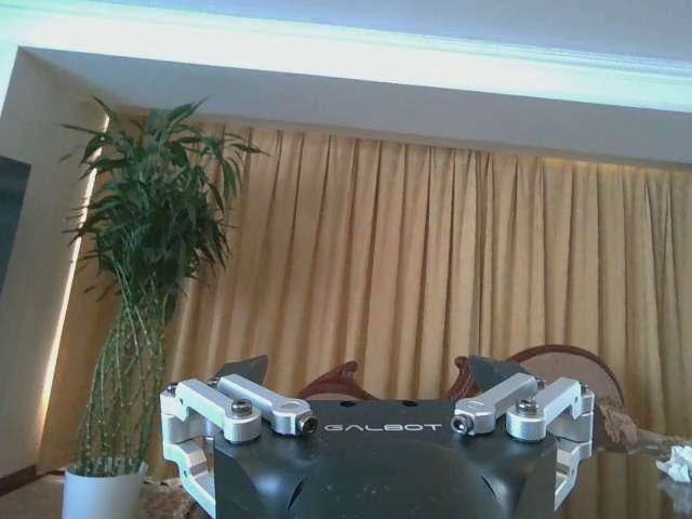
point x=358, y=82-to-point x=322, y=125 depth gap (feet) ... 2.0
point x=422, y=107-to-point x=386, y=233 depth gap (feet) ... 1.6
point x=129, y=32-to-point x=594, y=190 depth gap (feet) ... 2.5
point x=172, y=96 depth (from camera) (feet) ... 8.0
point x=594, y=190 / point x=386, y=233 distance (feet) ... 4.8
